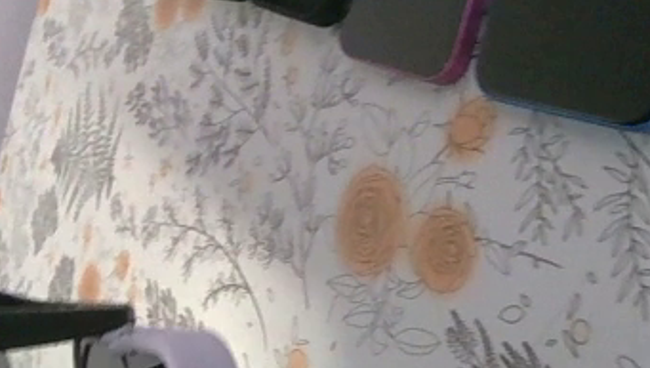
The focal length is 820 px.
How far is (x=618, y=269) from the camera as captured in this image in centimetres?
20.8

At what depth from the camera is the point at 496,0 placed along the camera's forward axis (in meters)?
0.245

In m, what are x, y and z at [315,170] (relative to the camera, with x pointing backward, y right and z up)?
(-0.327, -0.004, 0.006)

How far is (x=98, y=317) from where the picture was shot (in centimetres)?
21.4

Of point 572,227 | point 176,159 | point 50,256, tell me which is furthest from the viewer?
point 50,256

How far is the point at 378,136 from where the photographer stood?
0.975 ft

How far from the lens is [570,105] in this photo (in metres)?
0.217

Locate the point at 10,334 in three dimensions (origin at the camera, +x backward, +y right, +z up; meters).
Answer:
(-0.203, -0.079, -0.038)

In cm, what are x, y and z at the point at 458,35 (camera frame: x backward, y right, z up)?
(-25.8, 4.2, 4.7)

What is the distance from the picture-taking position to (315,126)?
1.089 ft

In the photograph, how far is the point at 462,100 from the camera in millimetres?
263

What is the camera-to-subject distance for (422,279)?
0.875 ft

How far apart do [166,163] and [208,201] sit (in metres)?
0.062

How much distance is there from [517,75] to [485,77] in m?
0.013

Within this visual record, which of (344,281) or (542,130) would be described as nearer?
(542,130)

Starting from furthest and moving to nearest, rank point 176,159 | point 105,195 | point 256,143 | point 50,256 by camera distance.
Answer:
point 50,256 > point 105,195 > point 176,159 > point 256,143

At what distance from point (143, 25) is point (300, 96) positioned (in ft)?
0.704

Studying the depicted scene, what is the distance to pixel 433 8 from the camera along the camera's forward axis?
270mm

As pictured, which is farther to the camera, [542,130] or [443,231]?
[443,231]

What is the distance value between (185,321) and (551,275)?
0.225 metres

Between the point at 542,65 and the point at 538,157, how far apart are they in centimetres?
2.6

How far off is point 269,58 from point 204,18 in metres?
0.085

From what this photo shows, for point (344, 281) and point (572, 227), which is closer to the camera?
point (572, 227)
